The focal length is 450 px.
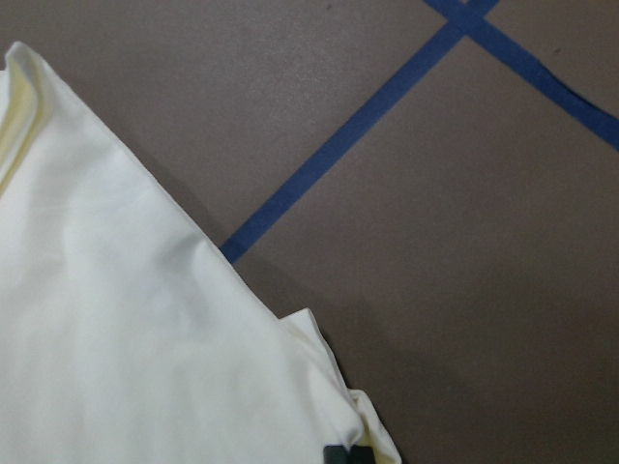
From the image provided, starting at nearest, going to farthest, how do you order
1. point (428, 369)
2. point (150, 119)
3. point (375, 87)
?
point (428, 369)
point (375, 87)
point (150, 119)

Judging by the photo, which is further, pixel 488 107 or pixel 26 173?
pixel 26 173

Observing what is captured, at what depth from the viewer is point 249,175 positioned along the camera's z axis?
0.672 ft

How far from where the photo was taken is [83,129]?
0.742 ft

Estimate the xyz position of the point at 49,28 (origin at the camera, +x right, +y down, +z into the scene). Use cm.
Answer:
(-14.4, -11.2, 24.6)

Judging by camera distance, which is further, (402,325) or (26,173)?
(26,173)

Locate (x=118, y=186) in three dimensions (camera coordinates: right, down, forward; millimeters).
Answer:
(-91, -21, 212)

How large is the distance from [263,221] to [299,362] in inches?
2.48

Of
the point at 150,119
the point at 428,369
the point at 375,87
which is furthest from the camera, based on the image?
the point at 150,119

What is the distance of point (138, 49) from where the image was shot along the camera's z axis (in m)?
0.230

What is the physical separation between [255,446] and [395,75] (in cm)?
16.6

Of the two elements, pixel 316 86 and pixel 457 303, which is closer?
pixel 457 303

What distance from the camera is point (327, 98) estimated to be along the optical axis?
0.203 metres

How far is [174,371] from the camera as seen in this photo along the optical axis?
189 millimetres

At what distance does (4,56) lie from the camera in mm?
250

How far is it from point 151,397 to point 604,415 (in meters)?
0.176

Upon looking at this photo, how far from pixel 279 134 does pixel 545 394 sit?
0.495 feet

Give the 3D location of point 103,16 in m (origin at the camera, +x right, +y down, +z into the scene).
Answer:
(-0.111, -0.115, 0.239)

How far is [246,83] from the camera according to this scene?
0.700ft

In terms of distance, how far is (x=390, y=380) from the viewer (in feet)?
0.581

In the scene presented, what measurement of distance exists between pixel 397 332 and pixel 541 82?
11.8cm

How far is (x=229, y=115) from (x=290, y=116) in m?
0.030

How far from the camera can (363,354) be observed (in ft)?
0.593
